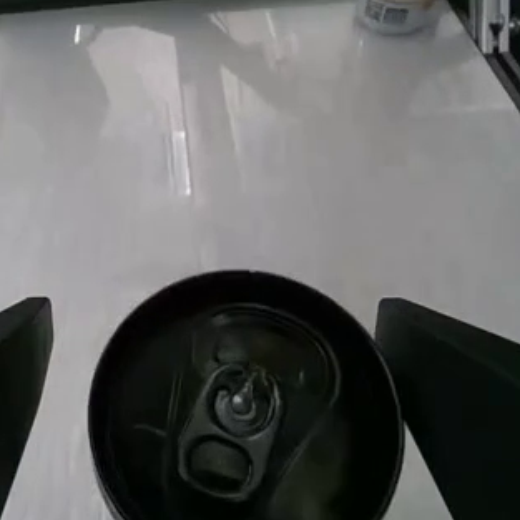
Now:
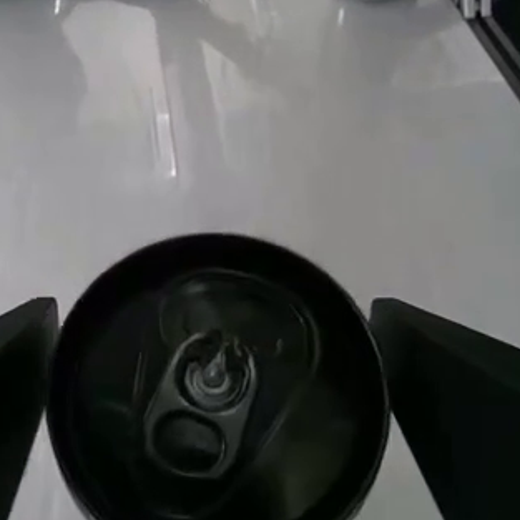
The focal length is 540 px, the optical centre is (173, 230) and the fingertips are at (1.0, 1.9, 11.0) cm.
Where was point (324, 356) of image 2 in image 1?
[343, 386]
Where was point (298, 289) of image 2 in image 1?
[318, 325]
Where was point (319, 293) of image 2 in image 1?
[337, 323]
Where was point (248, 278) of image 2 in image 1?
[273, 313]
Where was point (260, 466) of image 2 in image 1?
[284, 487]
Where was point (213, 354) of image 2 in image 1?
[242, 384]
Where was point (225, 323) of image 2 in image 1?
[252, 355]
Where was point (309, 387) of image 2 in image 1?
[330, 415]
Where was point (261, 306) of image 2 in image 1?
[285, 340]
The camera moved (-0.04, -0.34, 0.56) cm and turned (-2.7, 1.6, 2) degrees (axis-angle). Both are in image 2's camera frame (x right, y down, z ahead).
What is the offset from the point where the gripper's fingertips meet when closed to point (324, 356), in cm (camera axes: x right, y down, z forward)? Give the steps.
In image 1: (343, 386)
Lens distortion: small
Corrected for the turn = (343, 386) rotated by (2.7, -1.6, -2) degrees = (329, 352)
Shift in x = 329 − 324 = 5 px, too small to triangulate
Depth by eye ≈ 9.7 cm
Right of the camera = (x − centre x) × depth ÷ focal length = (324 − 173) × 9.7 ÷ 540 = 2.7 cm
Down from the camera = (y − centre y) × depth ÷ focal length = (356 − 230) × 9.7 ÷ 540 = 2.3 cm
Offset = (right, down, depth) − fingertips = (2.7, 2.3, 9.7) − (1.0, 1.9, 11.0) = (1.7, 0.4, -1.3) cm
Between the fingers? yes
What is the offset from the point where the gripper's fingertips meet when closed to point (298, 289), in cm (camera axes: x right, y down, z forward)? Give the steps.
In image 1: (318, 325)
Lens distortion: small
Corrected for the turn = (318, 325) rotated by (2.7, -1.6, -2) degrees = (304, 294)
Shift in x = 304 − 298 = 6 px, too small to triangulate
Depth by eye ≈ 10.1 cm
Right of the camera = (x − centre x) × depth ÷ focal length = (298 − 173) × 10.1 ÷ 540 = 2.3 cm
Down from the camera = (y − centre y) × depth ÷ focal length = (289 − 230) × 10.1 ÷ 540 = 1.1 cm
Offset = (right, down, depth) − fingertips = (2.3, 1.1, 10.1) − (1.0, 1.9, 11.0) = (1.3, -0.8, -0.9) cm
Between the fingers? maybe
